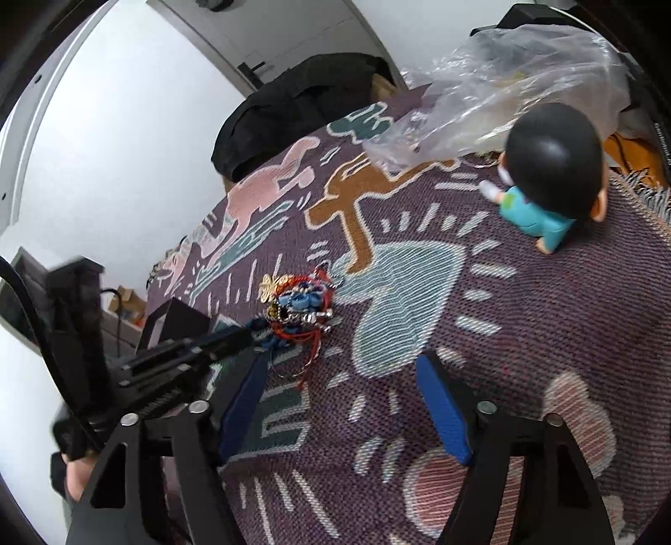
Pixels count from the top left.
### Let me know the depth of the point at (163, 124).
Looks like 1.104 metres.

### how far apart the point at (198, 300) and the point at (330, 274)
~0.249 metres

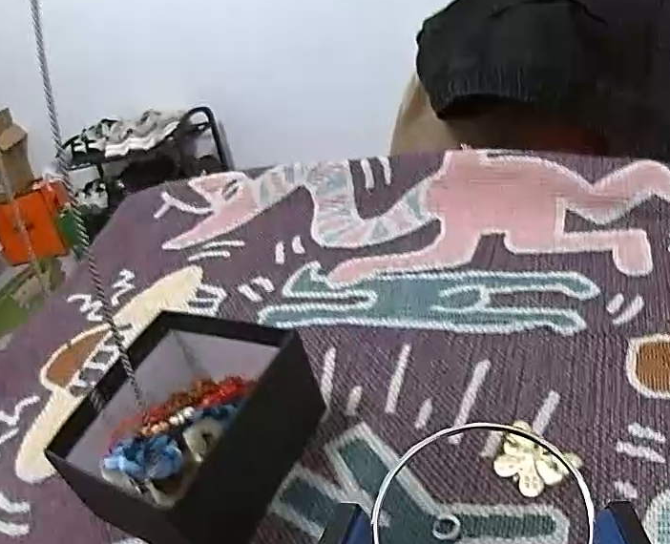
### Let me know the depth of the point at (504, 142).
Looks like 0.644 metres.

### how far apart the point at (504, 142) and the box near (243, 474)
~0.508 metres

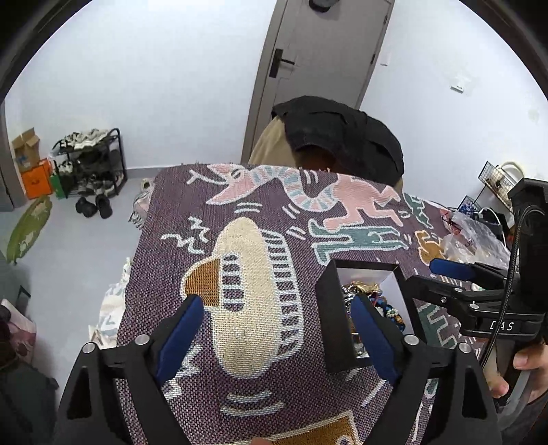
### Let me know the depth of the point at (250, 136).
Looks like 1.493 metres.

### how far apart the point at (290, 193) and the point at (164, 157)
~1.498 metres

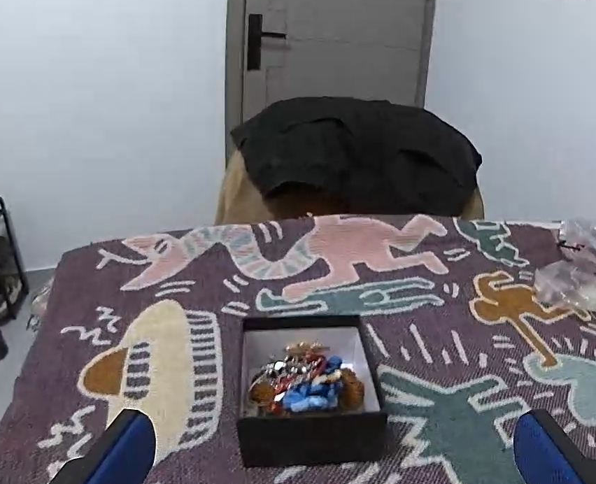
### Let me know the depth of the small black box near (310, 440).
Looks like 0.273 metres.

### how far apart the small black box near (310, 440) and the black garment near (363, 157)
~0.618 metres

